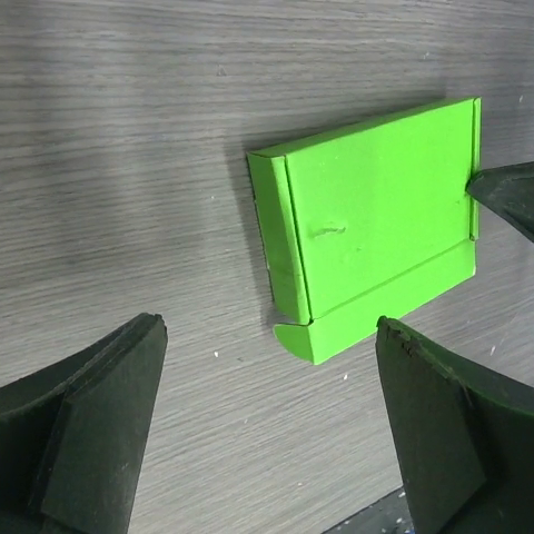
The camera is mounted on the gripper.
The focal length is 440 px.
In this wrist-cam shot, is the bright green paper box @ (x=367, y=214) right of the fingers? Yep
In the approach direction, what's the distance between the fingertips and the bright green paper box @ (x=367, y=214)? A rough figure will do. 7 cm
